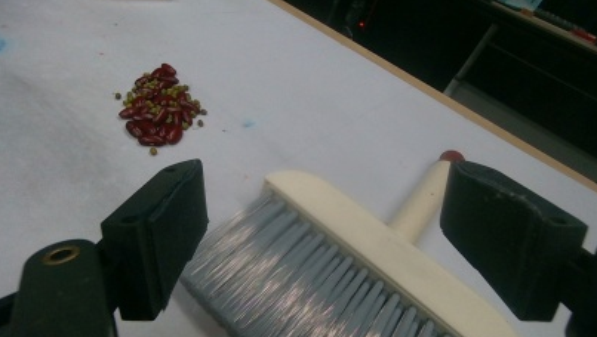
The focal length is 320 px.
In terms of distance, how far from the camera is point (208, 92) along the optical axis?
0.896 ft

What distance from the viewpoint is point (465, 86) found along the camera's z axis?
1.558 meters

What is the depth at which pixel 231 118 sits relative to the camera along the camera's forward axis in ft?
0.838

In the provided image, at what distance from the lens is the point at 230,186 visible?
0.668 feet

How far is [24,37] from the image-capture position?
25.1cm

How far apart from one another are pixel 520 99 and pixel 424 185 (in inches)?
60.03

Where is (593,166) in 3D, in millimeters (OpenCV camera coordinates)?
(1264, -10, 1369)

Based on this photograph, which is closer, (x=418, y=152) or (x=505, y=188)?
(x=505, y=188)

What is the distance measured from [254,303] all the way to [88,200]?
4.00 inches

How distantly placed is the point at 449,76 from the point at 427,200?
61.59 inches

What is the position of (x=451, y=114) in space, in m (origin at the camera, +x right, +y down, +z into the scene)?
(0.191, -0.068, 0.401)

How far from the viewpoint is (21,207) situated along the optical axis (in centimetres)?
15.3

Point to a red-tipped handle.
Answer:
(421, 198)

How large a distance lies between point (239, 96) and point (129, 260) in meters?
0.234

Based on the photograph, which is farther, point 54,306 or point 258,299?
point 258,299

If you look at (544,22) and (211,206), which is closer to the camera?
(211,206)

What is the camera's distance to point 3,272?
131mm

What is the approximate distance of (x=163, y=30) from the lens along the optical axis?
33.2cm
